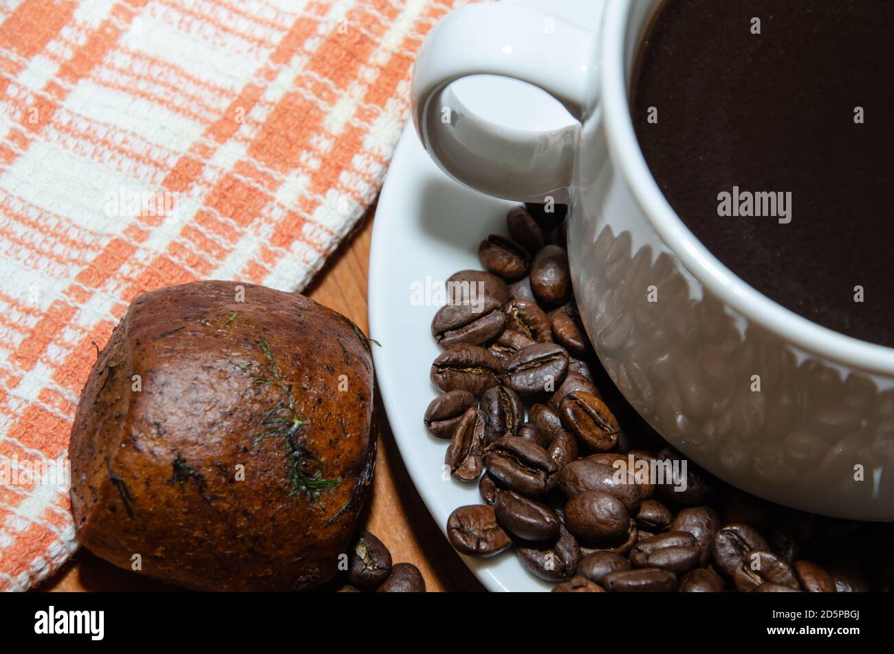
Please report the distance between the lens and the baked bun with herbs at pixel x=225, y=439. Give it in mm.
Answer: 220mm
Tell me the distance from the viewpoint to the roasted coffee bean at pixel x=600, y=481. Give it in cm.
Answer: 23cm
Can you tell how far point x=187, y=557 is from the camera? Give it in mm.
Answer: 223mm
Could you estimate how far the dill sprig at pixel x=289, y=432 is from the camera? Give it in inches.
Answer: 9in
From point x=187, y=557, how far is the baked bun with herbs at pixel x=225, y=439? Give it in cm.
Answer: 2cm
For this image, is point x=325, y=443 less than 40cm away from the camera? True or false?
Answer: True
